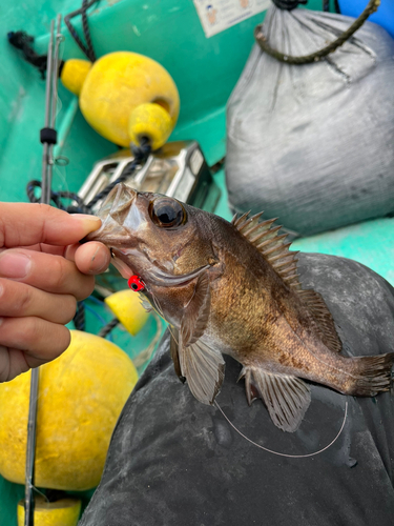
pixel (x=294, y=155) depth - 0.78 metres
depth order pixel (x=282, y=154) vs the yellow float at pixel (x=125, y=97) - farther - the yellow float at pixel (x=125, y=97)
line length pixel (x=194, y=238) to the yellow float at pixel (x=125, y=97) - 0.62 metres
